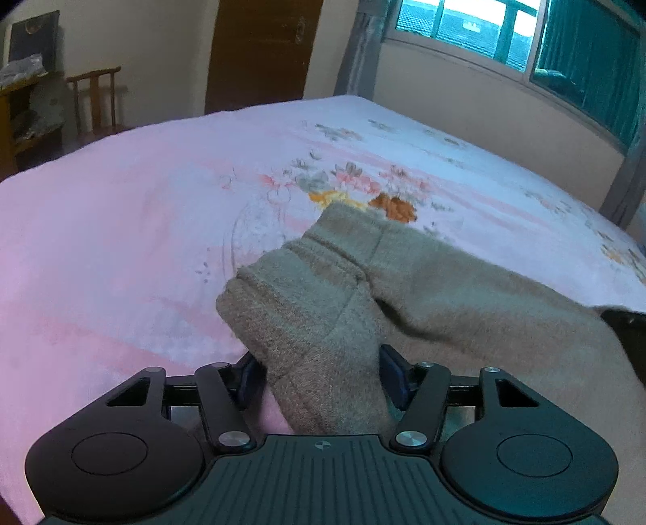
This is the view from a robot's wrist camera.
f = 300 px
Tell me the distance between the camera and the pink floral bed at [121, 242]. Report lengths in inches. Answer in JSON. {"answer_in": 7.2}
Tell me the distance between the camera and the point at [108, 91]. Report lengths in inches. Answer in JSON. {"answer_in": 42.6}
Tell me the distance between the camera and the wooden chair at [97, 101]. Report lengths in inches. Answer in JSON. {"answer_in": 40.5}
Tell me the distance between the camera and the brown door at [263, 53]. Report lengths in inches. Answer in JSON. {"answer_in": 59.3}
